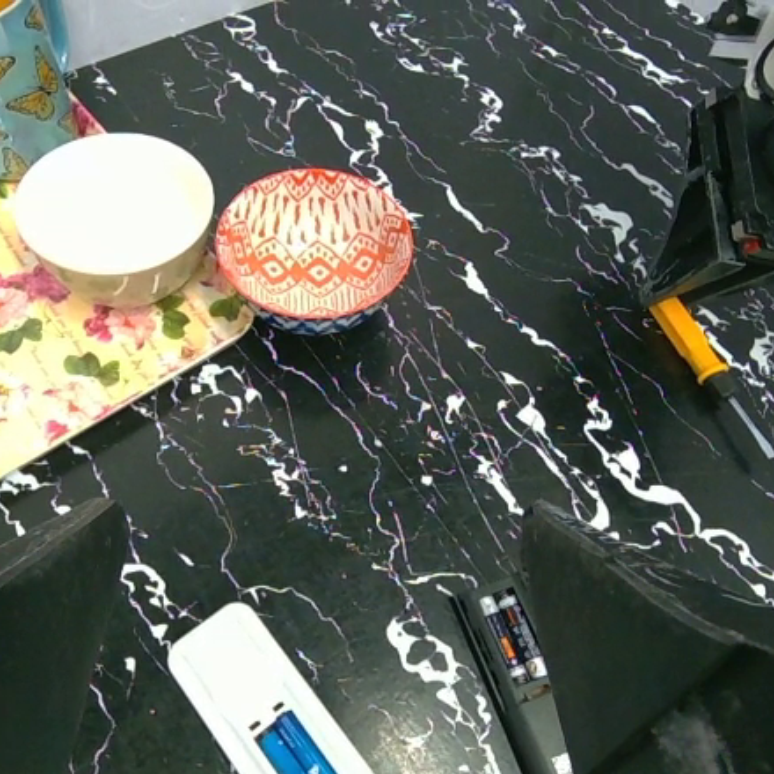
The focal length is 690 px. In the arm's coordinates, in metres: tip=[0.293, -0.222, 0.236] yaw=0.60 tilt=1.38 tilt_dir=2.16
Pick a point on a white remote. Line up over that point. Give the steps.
White remote: at (275, 713)
Where the gripper would land: (302, 682)
Offset right in the image: about -0.012 m
Offset up in the image: about -0.015 m
Image right, in the arm's axes = (cos(yaw), sin(yaw)) = (cos(0.60), sin(0.60)) = (0.825, 0.565)
Image up, in the arm's axes = (-sin(yaw), cos(yaw)) = (-0.565, 0.825)
Move = offset right * image right + offset up * image up = -0.012 * (0.825, 0.565) + (-0.015) * (-0.565, 0.825) = (-0.001, -0.019) m
Goal = tip + move = (0.293, -0.222) + (-0.001, -0.019) = (0.292, -0.241) m
Distance to move = sqrt((-0.001)^2 + (-0.019)^2) = 0.019 m
Lined up before the move (within 0.02 m)? 0.019 < 0.02, so yes
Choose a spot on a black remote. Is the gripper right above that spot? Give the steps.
Black remote: at (523, 695)
Where the gripper would land: (302, 682)
Offset right in the image: about 0.108 m
Offset up in the image: about -0.005 m
Image right, in the arm's axes = (cos(yaw), sin(yaw)) = (cos(0.60), sin(0.60)) = (0.825, 0.565)
Image up, in the arm's axes = (-sin(yaw), cos(yaw)) = (-0.565, 0.825)
Move = offset right * image right + offset up * image up = 0.108 * (0.825, 0.565) + (-0.005) * (-0.565, 0.825) = (0.092, 0.057) m
Goal = tip + move = (0.293, -0.222) + (0.092, 0.057) = (0.385, -0.165) m
Distance to move = sqrt(0.092^2 + 0.057^2) = 0.108 m
Lined up (within 0.02 m)? 0.108 >= 0.02, so no
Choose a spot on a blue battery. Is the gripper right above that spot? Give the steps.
Blue battery: at (299, 767)
Where the gripper would land: (302, 682)
Offset right in the image: about 0.000 m
Offset up in the image: about -0.037 m
Image right, in the arm's axes = (cos(yaw), sin(yaw)) = (cos(0.60), sin(0.60)) = (0.825, 0.565)
Image up, in the arm's axes = (-sin(yaw), cos(yaw)) = (-0.565, 0.825)
Move = offset right * image right + offset up * image up = 0.000 * (0.825, 0.565) + (-0.037) * (-0.565, 0.825) = (0.021, -0.031) m
Goal = tip + move = (0.293, -0.222) + (0.021, -0.031) = (0.314, -0.253) m
Distance to move = sqrt(0.021^2 + (-0.031)^2) = 0.037 m
Lined up (within 0.02 m)? 0.037 >= 0.02, so no
